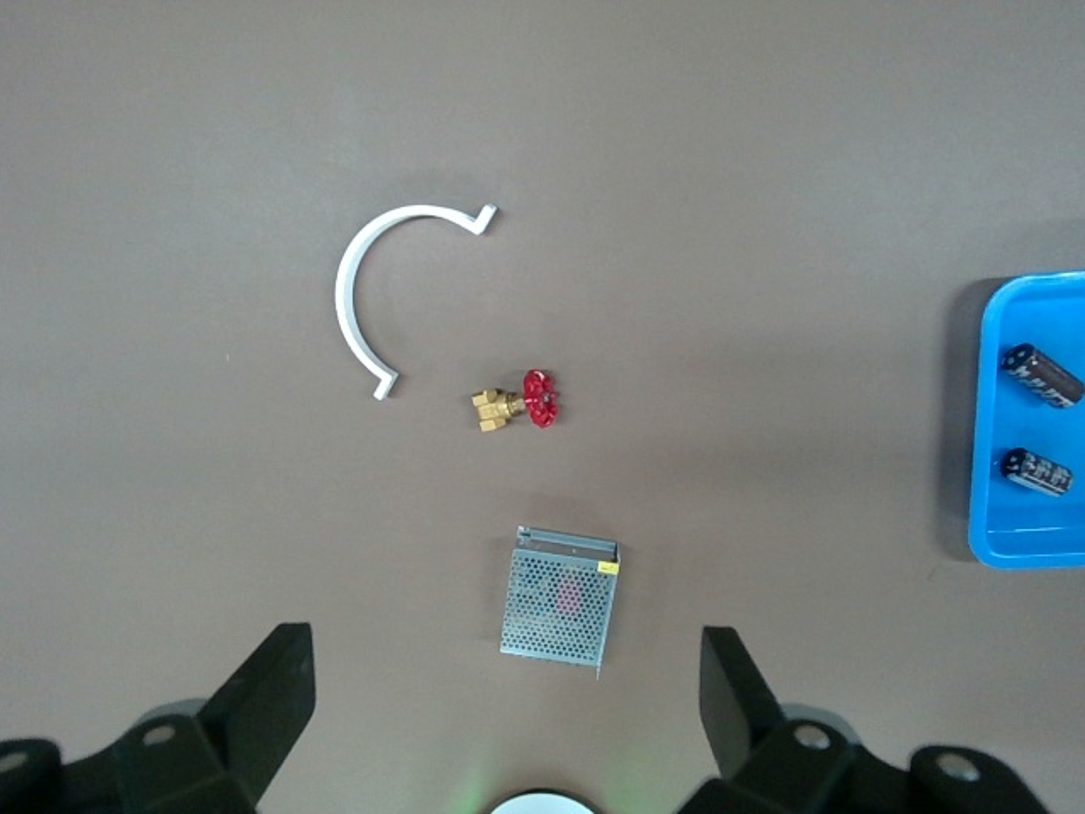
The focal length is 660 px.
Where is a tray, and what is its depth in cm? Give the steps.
Position in the image: (1018, 546)
Edges: (1025, 275), (1025, 568)
Size in pixels = 568 - 275 = 293 px
Actual size ≈ 26.4 cm
Distance = focal length · actual size / size in pixels = 660 · 26.4 / 293 = 59.5 cm
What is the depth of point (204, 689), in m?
0.699
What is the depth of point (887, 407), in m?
0.600
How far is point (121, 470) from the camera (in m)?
0.650
